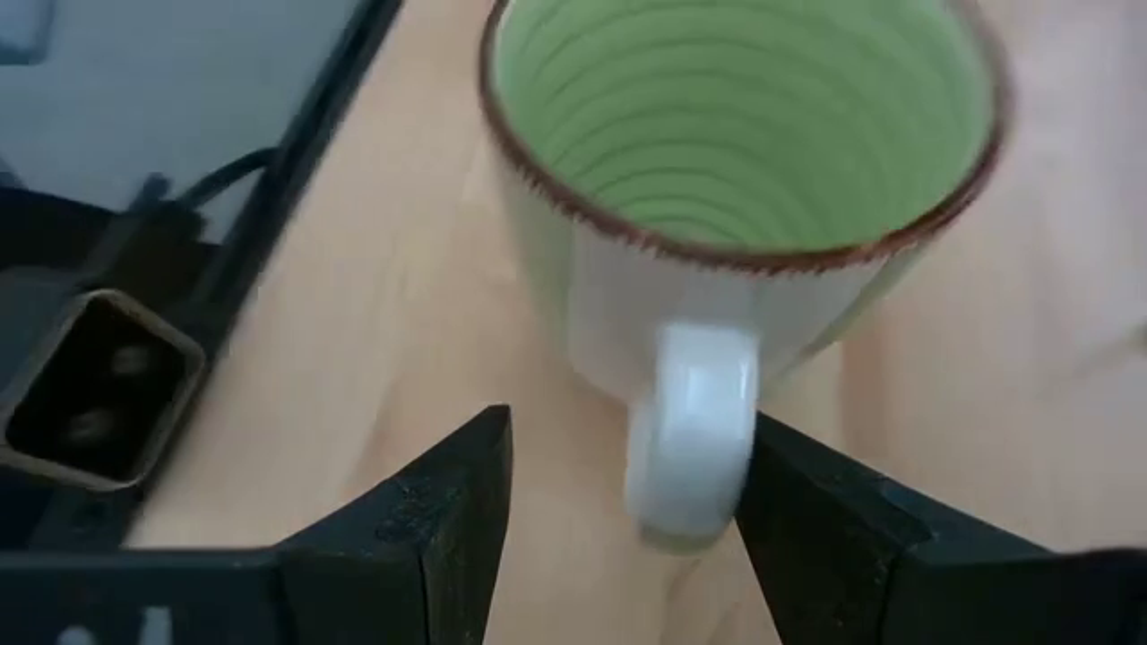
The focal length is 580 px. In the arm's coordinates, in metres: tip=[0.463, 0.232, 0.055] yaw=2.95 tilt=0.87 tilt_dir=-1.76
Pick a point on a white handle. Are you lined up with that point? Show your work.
White handle: at (690, 430)
Spot straight below the gripper: (605, 499)
Error right in the image ≈ 0.006 m
Error up in the image ≈ -0.010 m (measured in the arm's xy plane; from this camera angle, the point appears above the landing spot)
Image right, in the arm's axes = (cos(yaw), sin(yaw)) = (cos(2.95), sin(2.95)) = (-0.982, 0.190)
Image up, in the arm's axes = (-sin(yaw), cos(yaw)) = (-0.190, -0.982)
Move = error right × image right + error up × image up = 0.006 × (-0.982, 0.190) + (-0.010) × (-0.190, -0.982) = (-0.004, 0.011) m
New position = tip + move = (0.463, 0.232) + (-0.004, 0.011) = (0.459, 0.243) m
Distance to move = √((-0.004)² + 0.011²) = 0.012 m
Lined up (within 0.02 m)? 0.012 < 0.02, so yes
